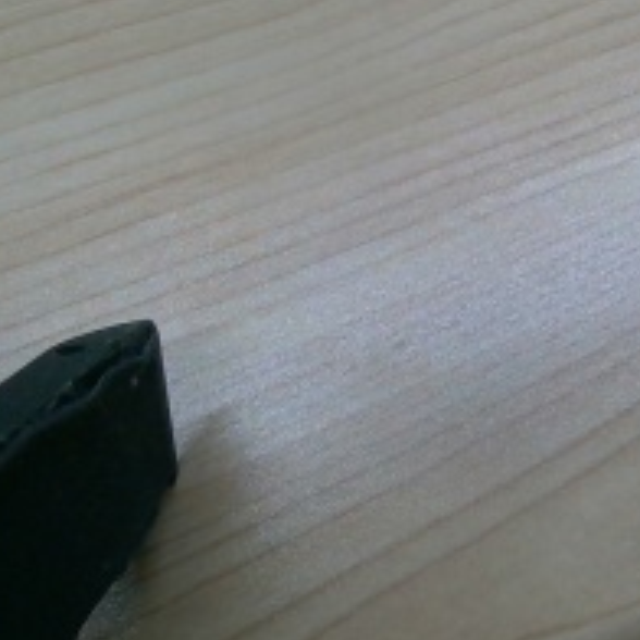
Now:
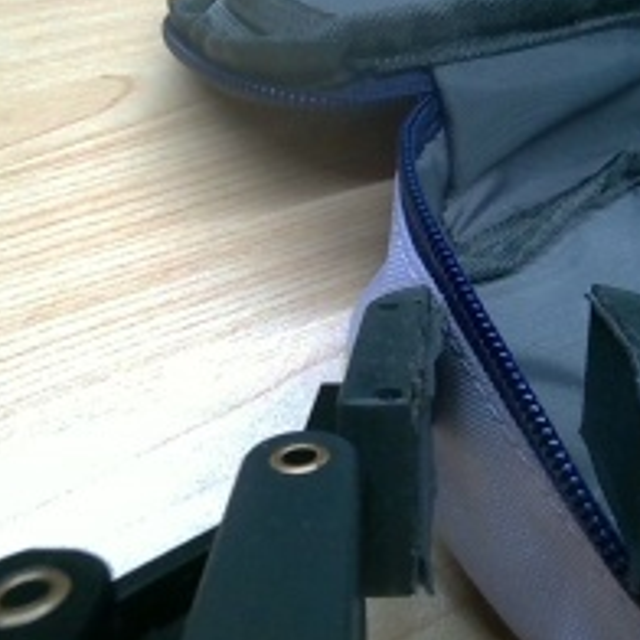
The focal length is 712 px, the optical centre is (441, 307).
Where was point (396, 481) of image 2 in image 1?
on the gripper
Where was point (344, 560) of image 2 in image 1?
on the gripper
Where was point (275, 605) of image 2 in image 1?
on the gripper
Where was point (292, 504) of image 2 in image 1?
on the gripper
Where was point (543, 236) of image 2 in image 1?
out of view
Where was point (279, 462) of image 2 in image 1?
on the gripper
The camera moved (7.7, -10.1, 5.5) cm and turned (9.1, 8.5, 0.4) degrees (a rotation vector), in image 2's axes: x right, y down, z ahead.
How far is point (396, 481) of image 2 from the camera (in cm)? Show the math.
Same point in image 1: it moves with the camera, so can't triangulate
Depth by eye ≈ 7.3 cm
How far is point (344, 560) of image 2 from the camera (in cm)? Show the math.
Same point in image 1: it moves with the camera, so can't triangulate
Depth by eye ≈ 5.5 cm
